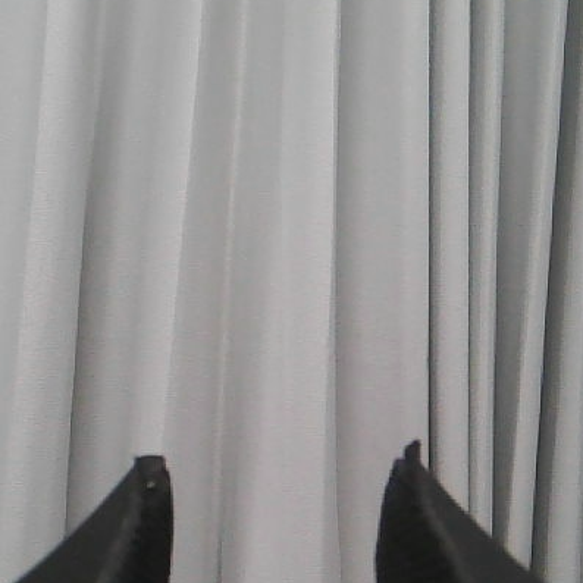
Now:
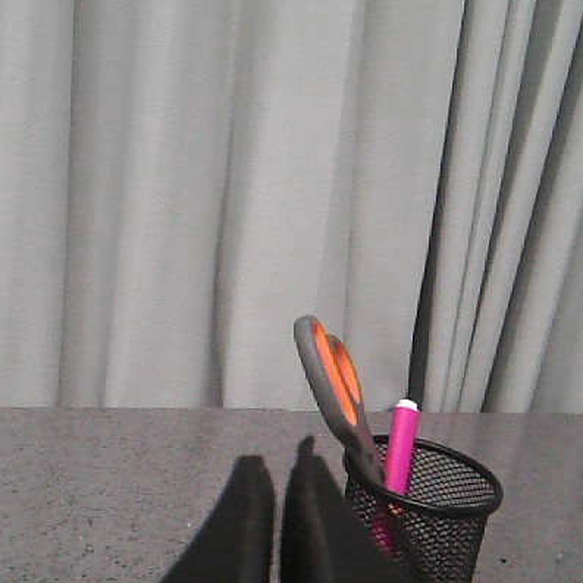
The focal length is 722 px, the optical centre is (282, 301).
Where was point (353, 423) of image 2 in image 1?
out of view
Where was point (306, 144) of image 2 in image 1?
[291, 574]
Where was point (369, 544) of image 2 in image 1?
on the gripper
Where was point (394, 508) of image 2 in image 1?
out of view
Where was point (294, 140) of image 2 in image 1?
[279, 571]
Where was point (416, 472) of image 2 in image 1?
out of view
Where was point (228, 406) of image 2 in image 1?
out of view
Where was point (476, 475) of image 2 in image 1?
out of view
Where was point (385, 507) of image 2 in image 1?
out of view
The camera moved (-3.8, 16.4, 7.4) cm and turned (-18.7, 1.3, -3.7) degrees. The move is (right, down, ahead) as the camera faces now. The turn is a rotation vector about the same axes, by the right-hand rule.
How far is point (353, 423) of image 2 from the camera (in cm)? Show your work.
Same point in image 1: out of view, so can't triangulate
Estimated depth ≈ 39.4 cm
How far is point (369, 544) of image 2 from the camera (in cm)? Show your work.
Same point in image 1: it moves with the camera, so can't triangulate
Estimated depth ≈ 8.7 cm
